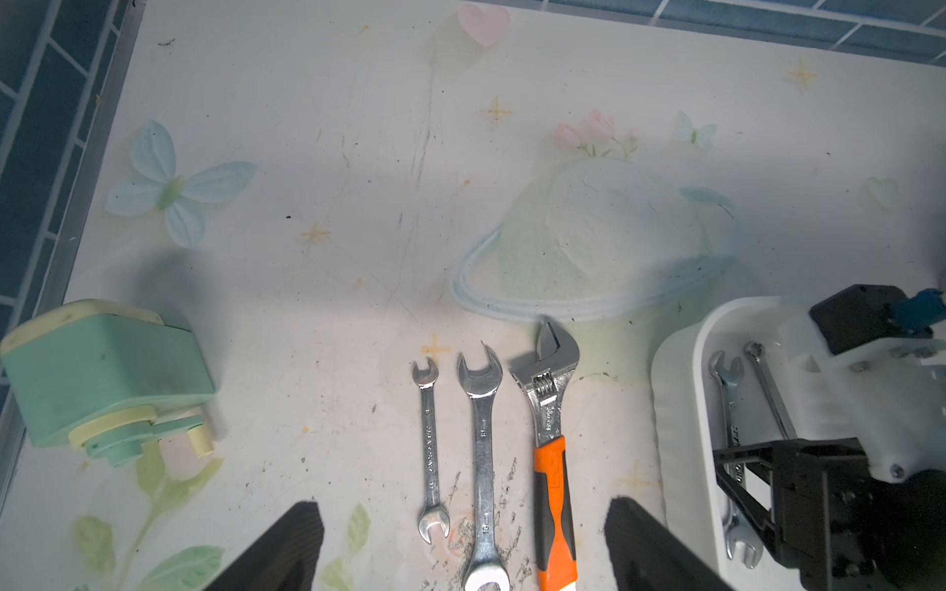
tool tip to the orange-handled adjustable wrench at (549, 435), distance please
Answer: 17.4 cm
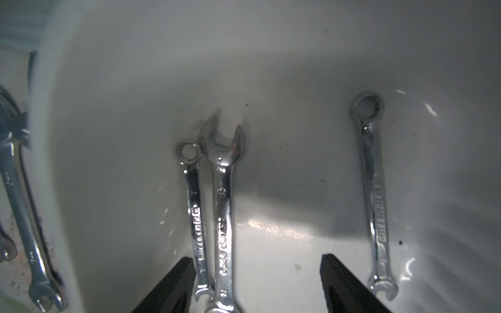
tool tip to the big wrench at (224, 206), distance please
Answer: 3.5 cm
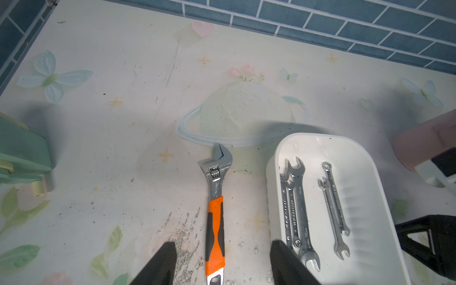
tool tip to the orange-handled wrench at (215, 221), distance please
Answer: 15.3 cm
